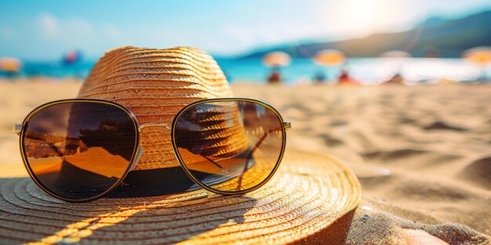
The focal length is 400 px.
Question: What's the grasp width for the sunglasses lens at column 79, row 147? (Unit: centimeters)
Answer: Probably around 5.6cm.

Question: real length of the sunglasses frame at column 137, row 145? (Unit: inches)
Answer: Around 5.8in long.

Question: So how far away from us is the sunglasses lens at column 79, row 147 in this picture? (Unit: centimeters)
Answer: Close to 23.7cm.

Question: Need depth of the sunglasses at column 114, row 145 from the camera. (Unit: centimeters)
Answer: 23.0cm or so.

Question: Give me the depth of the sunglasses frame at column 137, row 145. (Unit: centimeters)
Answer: The camera is 22.4cm from the sunglasses frame at column 137, row 145.

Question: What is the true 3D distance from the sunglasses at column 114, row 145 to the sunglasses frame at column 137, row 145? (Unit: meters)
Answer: My estimate is 0.016m.

